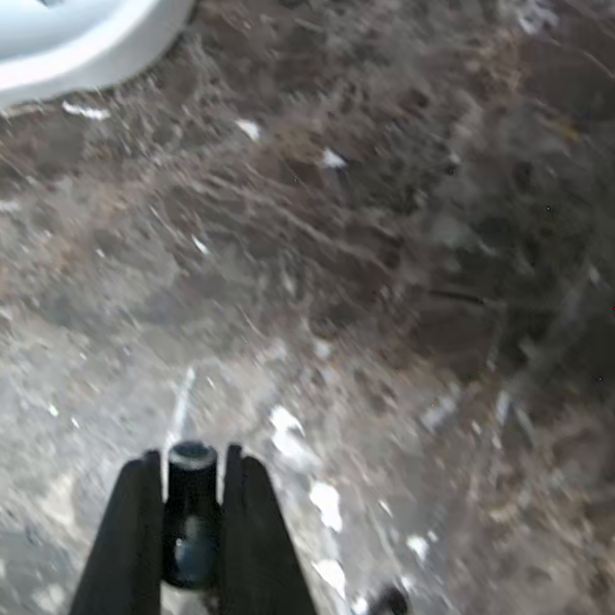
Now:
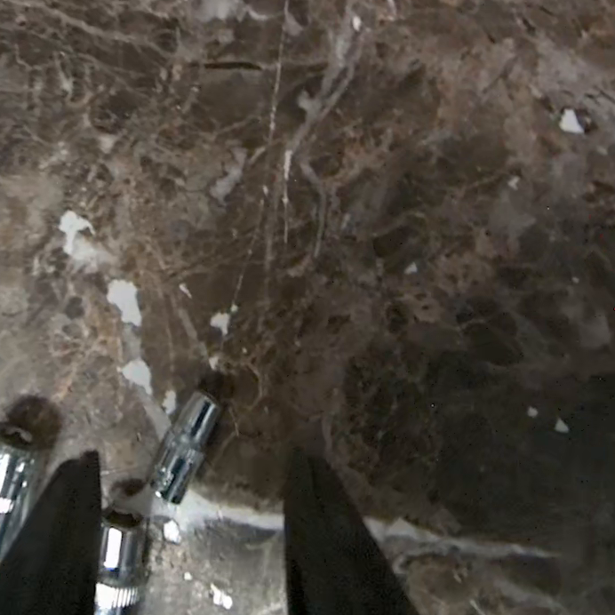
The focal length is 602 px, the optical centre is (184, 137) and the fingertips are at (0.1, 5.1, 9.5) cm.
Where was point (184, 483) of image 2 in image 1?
out of view
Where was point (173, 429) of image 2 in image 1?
out of view
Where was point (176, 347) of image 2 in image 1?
[371, 558]
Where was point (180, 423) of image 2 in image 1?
out of view
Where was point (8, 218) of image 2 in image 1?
[224, 401]
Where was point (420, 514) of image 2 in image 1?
out of view
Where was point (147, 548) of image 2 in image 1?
out of view
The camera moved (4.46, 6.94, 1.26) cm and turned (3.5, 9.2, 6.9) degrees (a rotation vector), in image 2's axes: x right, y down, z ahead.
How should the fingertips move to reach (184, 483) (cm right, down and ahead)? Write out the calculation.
Match in image 1: out of view, so can't triangulate
Estimated depth ≈ 15.9 cm
Right of the camera ≈ 0.0 cm
Down from the camera ≈ 8.5 cm
Offset = (right, down, depth) − fingertips = (0.0, 8.5, 15.9) − (0.1, 5.1, 9.5) = (-0.1, 3.4, 6.4) cm
Between the fingers? no
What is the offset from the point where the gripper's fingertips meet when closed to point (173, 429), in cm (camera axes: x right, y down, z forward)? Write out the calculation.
Match in image 1: out of view, so can't triangulate
Estimated depth ≈ 16.1 cm
Right of the camera ≈ -0.3 cm
Down from the camera ≈ 7.3 cm
Offset = (right, down, depth) − fingertips = (-0.3, 7.3, 16.1) − (0.1, 5.1, 9.5) = (-0.4, 2.2, 6.6) cm
Between the fingers? no
